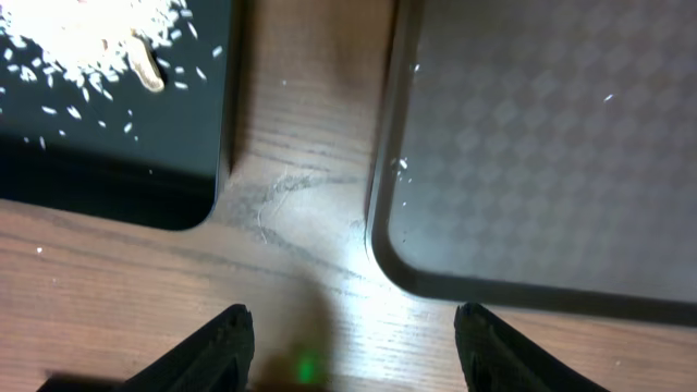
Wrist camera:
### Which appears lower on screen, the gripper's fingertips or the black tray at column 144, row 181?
the gripper's fingertips

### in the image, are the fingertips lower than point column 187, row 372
no

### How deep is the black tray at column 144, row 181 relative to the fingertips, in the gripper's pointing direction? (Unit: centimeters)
13.0 centimeters

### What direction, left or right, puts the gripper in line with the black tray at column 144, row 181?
left

